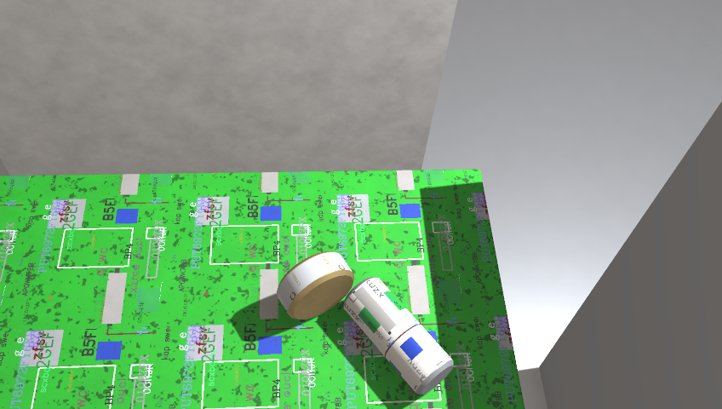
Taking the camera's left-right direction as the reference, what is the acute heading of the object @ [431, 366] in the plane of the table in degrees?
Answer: 51 degrees
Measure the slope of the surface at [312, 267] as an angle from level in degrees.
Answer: 5 degrees
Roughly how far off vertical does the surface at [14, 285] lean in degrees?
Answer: 90 degrees
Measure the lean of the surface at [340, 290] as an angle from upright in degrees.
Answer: 0 degrees
